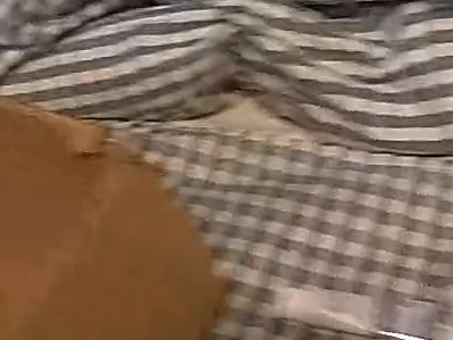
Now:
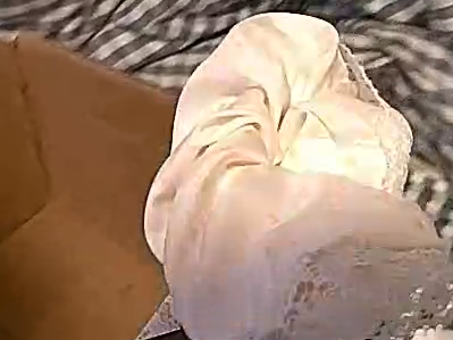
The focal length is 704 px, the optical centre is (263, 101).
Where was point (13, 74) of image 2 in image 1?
out of view
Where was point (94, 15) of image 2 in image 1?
out of view
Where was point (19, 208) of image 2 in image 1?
out of view
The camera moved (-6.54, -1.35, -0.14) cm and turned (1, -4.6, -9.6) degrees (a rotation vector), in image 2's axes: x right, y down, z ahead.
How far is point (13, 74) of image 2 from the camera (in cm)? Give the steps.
Match in image 1: out of view, so can't triangulate
Estimated depth ≈ 44.0 cm
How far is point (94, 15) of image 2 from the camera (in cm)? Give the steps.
Match in image 1: out of view, so can't triangulate
Estimated depth ≈ 56.4 cm
